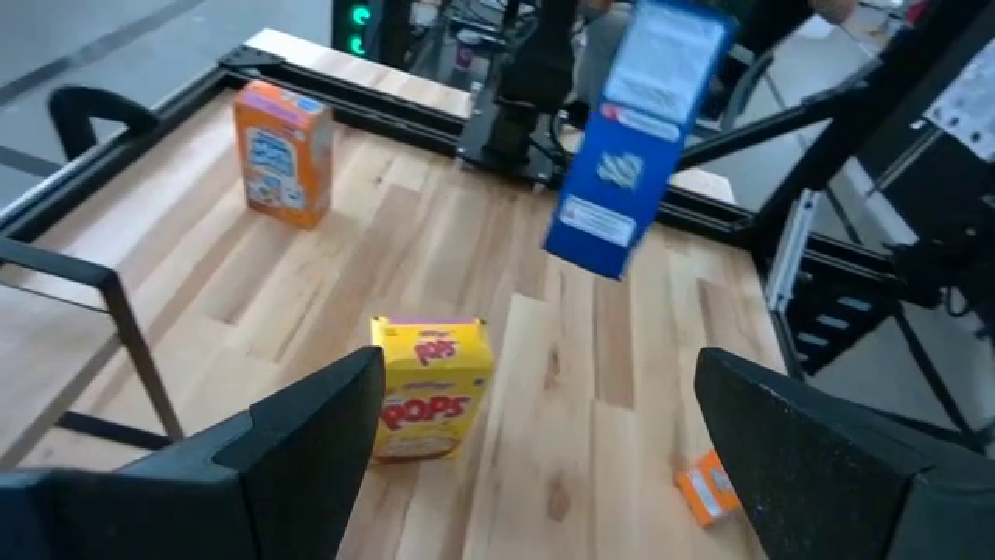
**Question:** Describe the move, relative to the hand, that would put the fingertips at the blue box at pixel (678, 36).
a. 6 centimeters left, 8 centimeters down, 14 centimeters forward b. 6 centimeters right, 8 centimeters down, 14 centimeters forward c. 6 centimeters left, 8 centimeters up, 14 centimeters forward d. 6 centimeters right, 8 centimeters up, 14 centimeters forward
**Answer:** d

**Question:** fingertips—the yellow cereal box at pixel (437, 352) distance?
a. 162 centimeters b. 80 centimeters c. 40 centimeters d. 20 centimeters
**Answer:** d

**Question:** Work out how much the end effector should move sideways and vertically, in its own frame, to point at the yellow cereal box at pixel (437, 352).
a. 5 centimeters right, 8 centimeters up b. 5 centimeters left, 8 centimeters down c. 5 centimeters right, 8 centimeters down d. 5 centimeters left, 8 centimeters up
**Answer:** b

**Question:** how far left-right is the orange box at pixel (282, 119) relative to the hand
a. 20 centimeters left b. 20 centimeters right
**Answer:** a

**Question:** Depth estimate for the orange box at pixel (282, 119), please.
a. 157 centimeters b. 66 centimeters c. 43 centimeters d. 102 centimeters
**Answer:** c

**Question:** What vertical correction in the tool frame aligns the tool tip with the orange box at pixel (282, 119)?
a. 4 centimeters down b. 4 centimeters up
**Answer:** b

